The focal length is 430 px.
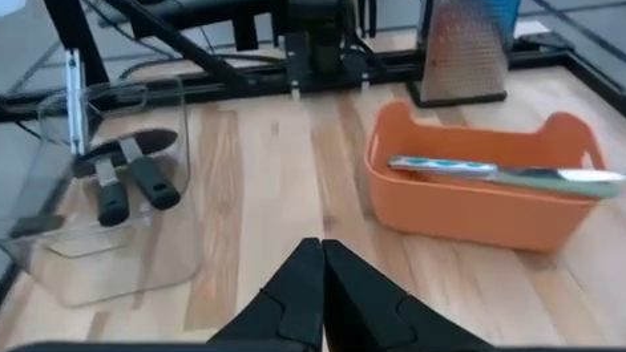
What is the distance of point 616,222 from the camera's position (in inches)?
17.55

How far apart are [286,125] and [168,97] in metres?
0.206

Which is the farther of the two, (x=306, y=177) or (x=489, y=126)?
(x=489, y=126)

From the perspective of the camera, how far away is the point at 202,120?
638 mm

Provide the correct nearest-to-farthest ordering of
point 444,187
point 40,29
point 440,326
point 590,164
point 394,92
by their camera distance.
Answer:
1. point 440,326
2. point 444,187
3. point 590,164
4. point 394,92
5. point 40,29

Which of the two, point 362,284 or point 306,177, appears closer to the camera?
point 362,284

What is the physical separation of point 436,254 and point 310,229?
12.7 cm

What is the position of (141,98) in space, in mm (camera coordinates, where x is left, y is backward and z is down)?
(273, -672, -122)

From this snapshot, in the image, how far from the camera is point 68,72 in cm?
60.0

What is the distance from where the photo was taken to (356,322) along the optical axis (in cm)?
7.1

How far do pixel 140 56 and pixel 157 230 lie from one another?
0.570m

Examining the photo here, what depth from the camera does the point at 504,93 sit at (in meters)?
0.632

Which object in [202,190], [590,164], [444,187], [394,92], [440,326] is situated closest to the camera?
[440,326]

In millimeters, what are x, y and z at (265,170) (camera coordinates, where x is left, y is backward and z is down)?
(60, -538, -6)

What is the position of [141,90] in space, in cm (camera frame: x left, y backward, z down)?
(27.7, -68.2, -13.7)

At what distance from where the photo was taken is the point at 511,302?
381mm

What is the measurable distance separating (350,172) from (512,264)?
0.201 meters

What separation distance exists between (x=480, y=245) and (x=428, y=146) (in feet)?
0.438

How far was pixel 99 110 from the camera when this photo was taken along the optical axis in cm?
65.2

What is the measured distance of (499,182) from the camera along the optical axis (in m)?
0.427

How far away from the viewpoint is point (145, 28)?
1.976ft

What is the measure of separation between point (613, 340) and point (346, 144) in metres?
0.338

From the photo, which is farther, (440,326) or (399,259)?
(399,259)
